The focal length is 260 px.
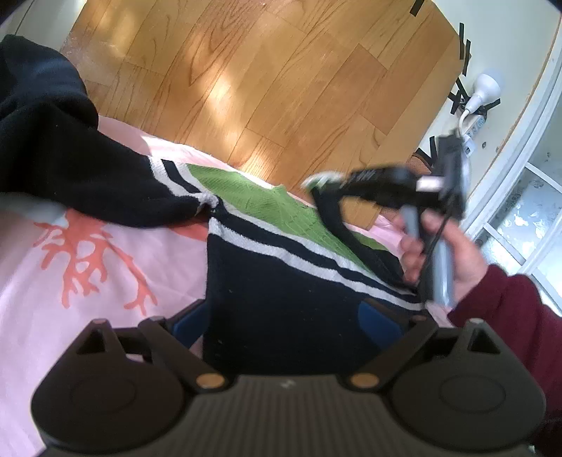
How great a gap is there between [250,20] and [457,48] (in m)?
0.506

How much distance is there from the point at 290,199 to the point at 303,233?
0.139m

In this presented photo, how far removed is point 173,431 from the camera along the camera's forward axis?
37 millimetres

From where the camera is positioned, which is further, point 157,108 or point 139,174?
point 157,108

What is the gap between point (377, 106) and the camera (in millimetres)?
477

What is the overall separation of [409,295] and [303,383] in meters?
0.397

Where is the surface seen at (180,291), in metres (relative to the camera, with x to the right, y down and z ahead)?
(-0.078, 0.038, 0.175)

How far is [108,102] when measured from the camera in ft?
1.085

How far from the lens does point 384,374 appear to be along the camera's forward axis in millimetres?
58

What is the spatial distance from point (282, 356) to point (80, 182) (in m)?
0.203

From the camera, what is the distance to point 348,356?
7.99 inches

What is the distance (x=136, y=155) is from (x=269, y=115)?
277mm

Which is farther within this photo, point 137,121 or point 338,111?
point 338,111

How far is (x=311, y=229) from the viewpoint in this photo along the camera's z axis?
1.238 ft

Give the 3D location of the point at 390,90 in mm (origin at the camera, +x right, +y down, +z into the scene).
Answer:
(217, -318, 461)

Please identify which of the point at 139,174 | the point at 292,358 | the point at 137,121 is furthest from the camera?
the point at 137,121

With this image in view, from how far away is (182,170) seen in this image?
0.301 m

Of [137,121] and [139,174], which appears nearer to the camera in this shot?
[139,174]

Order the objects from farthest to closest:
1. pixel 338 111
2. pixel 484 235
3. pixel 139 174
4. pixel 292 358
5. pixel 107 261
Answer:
pixel 484 235 → pixel 338 111 → pixel 139 174 → pixel 292 358 → pixel 107 261

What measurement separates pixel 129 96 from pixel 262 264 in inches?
15.21

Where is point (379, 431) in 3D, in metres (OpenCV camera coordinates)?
(0.018, 0.038, 0.039)

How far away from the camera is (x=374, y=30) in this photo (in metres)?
0.371

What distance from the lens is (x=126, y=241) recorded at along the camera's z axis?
6.89 inches
